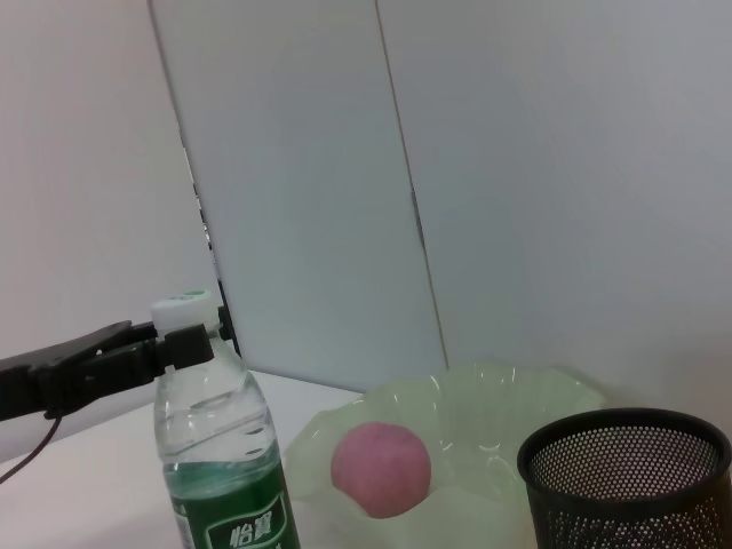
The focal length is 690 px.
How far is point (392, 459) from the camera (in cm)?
44.4
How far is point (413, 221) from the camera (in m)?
0.600
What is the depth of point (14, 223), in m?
0.762
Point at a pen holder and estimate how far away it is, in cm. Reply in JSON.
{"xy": [634, 477], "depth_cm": 31.6}
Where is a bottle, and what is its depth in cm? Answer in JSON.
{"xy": [214, 429], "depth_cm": 34.8}
